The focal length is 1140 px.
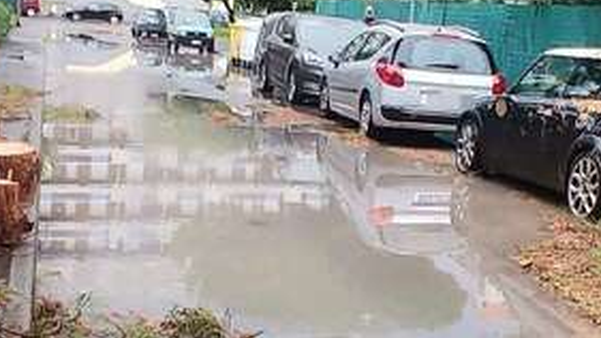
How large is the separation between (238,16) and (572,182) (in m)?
34.2

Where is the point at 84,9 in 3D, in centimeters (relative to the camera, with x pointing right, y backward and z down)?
(-1343, -7188, -992)

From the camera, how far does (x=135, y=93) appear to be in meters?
21.6

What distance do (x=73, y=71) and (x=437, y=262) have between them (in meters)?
19.2

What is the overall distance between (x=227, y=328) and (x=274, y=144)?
879cm

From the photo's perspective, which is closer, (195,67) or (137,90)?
(137,90)

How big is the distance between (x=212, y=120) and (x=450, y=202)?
6969 mm

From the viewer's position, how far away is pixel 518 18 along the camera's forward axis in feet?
67.3

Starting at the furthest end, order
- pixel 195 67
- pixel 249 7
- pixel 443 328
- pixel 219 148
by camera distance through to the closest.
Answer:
pixel 249 7 → pixel 195 67 → pixel 219 148 → pixel 443 328

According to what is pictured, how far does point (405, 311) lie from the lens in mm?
7298

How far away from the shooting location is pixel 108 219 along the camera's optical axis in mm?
9714

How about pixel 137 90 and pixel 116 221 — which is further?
pixel 137 90

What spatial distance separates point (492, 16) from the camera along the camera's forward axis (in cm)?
2160

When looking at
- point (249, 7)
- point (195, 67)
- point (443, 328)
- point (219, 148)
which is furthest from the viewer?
point (249, 7)

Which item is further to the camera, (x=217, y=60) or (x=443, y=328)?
(x=217, y=60)

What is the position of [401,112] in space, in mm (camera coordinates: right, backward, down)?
(1369, -15484, -769)

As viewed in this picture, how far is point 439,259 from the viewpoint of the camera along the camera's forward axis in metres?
8.83

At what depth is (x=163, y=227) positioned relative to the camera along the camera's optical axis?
9.45 meters

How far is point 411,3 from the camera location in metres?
26.3

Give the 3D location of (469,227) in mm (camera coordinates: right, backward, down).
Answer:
(1507, -10124, 524)

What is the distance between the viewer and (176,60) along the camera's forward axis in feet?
114

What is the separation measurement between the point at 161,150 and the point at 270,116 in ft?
17.6

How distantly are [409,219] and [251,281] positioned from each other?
2.92 m
